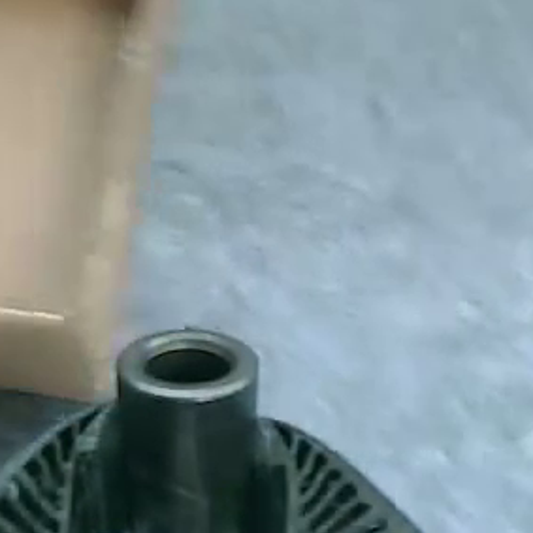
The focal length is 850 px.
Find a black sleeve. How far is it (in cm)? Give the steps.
Pixel: (181, 477)
Opposite edges: (119, 465), (256, 476)
Apparent size = sqrt((256 - 119)^2 + (476 - 465)^2) = 137 px
True size: about 1.9 cm
Depth = focal length * true size / apparent size = 850 * 1.9 / 137 = 11.8 cm
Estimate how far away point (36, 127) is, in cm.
26.8
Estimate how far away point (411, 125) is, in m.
0.271
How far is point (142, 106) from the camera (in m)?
0.217
